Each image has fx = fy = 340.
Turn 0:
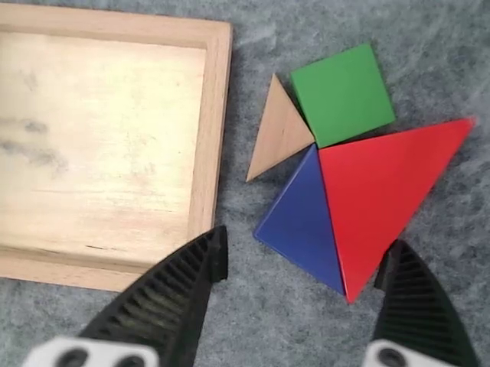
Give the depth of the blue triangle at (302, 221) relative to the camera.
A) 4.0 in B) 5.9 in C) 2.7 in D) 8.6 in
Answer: B)
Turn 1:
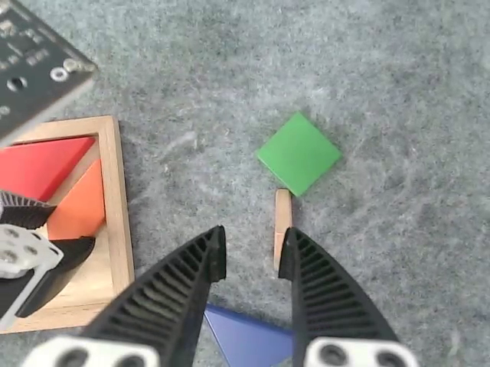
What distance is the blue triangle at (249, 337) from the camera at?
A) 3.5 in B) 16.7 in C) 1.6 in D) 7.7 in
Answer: D)
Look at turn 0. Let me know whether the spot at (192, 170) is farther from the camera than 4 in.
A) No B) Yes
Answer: B)
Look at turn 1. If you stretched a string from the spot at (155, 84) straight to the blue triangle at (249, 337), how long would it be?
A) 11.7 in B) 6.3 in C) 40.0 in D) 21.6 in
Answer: B)
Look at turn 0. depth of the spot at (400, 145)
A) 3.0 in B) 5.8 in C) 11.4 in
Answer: B)
